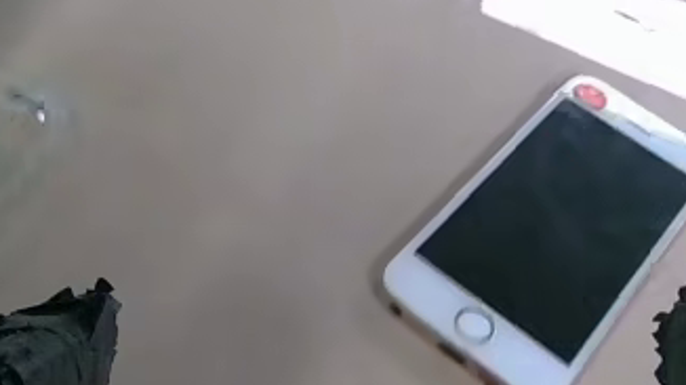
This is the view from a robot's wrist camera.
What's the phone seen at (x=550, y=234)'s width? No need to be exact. about 5 centimetres
